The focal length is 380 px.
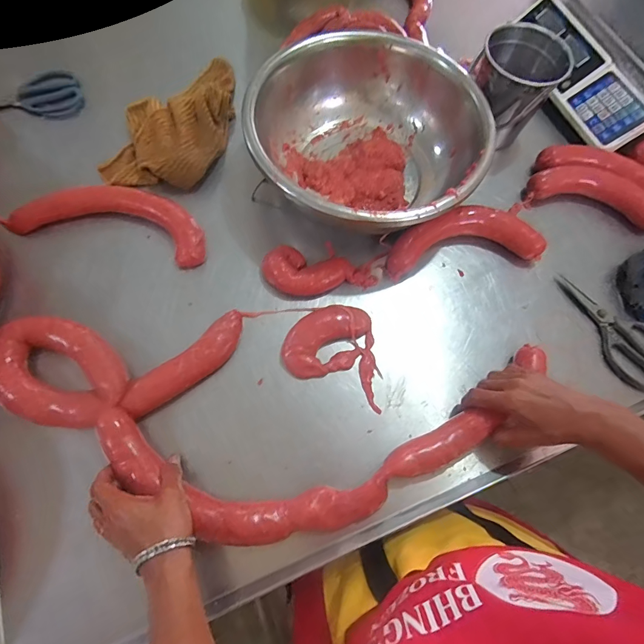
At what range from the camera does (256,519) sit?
0.425 m

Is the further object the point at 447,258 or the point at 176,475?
the point at 447,258

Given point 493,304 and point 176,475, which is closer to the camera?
point 176,475

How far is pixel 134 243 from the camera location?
22.85 inches

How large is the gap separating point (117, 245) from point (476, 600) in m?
0.608

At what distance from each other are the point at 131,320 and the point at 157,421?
151 mm

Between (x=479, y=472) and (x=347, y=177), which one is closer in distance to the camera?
(x=479, y=472)

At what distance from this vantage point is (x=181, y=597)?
13.28 inches

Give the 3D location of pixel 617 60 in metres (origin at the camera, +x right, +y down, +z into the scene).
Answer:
(0.500, -0.442, 0.651)

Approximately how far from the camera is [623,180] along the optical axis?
2.025ft

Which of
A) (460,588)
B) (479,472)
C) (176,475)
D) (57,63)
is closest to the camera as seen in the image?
(460,588)

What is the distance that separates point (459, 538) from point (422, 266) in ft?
1.212

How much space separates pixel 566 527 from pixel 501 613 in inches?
52.31

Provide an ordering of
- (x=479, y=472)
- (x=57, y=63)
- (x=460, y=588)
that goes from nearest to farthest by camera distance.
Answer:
(x=460, y=588) → (x=479, y=472) → (x=57, y=63)

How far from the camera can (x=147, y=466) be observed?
0.443 meters

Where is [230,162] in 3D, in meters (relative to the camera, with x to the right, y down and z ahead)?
(-0.152, -0.264, 0.641)

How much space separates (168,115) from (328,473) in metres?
0.603

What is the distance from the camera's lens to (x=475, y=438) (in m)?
0.468

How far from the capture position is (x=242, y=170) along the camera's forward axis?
2.083 feet

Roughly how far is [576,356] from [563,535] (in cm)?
107.0

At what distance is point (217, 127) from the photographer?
2.038ft

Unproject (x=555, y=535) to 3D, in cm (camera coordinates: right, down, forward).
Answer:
(78.8, 72.2, 126.0)

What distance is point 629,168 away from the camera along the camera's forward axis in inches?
24.35
